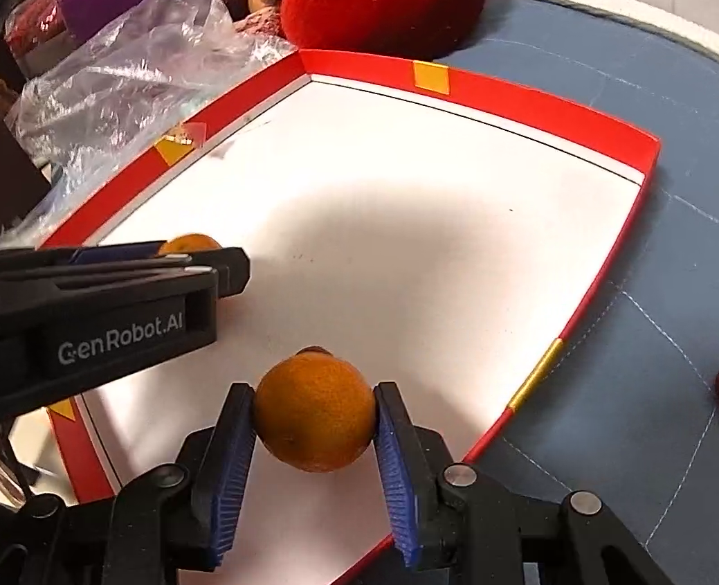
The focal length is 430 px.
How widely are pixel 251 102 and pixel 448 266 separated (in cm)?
20.6

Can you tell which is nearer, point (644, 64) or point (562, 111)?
point (562, 111)

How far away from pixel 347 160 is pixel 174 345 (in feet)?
0.552

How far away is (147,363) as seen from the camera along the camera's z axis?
0.252 feet

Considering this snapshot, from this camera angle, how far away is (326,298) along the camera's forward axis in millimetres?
175

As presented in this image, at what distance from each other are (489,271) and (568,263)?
33mm

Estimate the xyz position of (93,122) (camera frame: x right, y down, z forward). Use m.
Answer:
(-0.233, -0.152, 0.302)

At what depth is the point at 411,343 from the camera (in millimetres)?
154

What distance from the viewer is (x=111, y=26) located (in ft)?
1.016

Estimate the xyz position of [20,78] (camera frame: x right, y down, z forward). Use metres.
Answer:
(-0.541, -0.352, 0.459)

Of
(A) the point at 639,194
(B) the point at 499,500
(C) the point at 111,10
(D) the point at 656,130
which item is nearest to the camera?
(B) the point at 499,500

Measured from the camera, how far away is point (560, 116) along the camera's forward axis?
7.10 inches

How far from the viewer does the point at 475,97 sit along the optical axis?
0.697 feet

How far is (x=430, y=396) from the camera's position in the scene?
5.58 inches

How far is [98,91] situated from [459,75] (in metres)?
0.298

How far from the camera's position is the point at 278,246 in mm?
200

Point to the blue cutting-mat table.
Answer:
(680, 191)

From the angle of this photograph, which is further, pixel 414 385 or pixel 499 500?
pixel 414 385
